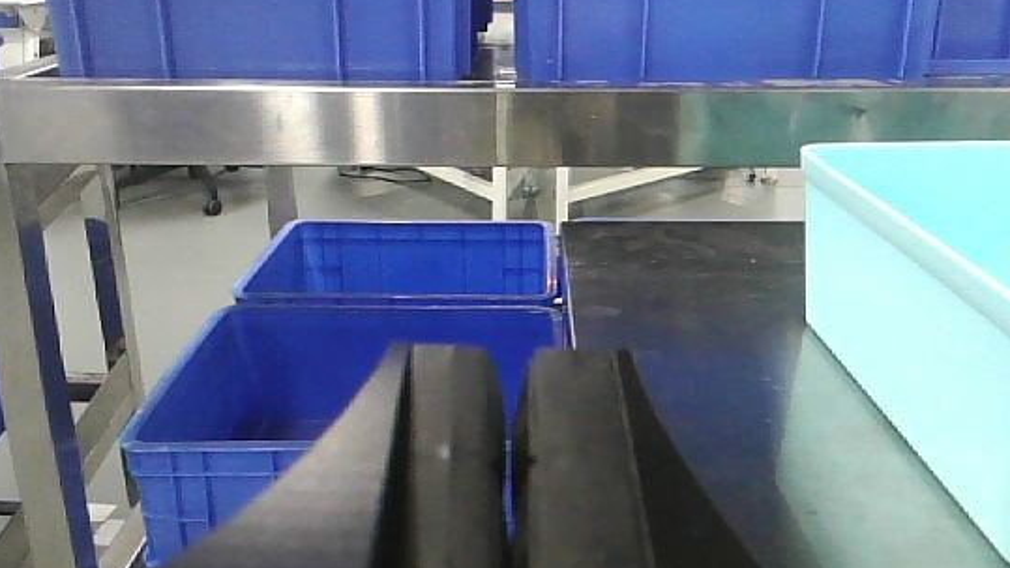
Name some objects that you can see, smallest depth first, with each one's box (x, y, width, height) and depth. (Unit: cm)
blue plastic crate: [122, 306, 442, 262], 117.0 cm
blue plastic crate: [234, 221, 324, 85], 142.9 cm

